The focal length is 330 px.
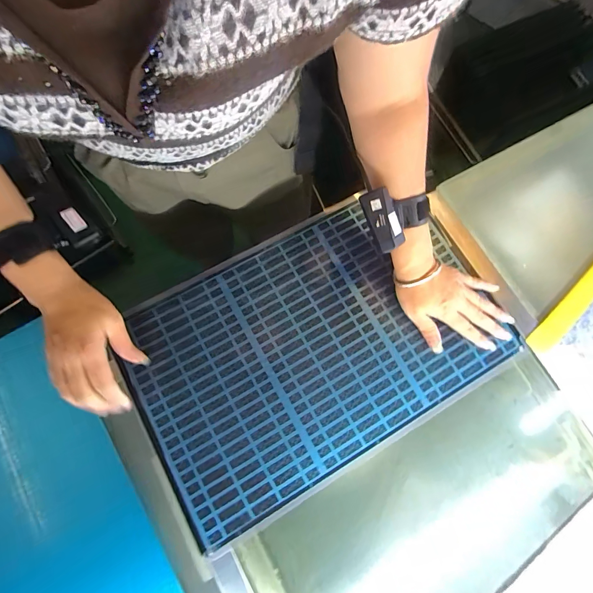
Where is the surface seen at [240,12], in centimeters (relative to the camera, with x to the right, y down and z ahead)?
(-2.9, -14.9, 17.1)

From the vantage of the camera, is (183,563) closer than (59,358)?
No

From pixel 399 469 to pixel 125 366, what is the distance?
0.386m

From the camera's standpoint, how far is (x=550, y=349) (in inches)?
18.27

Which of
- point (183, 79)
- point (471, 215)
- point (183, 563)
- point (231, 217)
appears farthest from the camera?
point (231, 217)

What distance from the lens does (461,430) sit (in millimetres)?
449

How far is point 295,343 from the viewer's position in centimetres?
45.9

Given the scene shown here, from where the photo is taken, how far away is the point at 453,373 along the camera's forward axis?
458 millimetres

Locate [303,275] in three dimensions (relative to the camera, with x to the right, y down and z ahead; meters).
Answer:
(0.011, -0.031, 0.482)

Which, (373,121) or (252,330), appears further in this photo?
(252,330)

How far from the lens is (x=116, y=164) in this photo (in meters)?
0.423

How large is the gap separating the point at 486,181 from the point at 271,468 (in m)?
0.570

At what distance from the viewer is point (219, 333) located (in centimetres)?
45.6

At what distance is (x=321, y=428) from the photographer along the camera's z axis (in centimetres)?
43.3

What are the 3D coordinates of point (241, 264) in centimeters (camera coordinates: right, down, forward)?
(-8.1, -4.7, 48.4)

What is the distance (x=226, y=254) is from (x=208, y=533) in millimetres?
735

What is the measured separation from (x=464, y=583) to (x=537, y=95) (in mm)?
1651

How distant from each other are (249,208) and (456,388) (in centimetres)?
78.7

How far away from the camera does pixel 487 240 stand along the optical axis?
0.527 m

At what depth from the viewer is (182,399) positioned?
0.434 m

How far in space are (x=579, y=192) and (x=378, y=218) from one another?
0.434m

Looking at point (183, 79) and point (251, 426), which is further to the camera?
point (251, 426)

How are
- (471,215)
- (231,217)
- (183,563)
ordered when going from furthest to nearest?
(231,217) → (471,215) → (183,563)
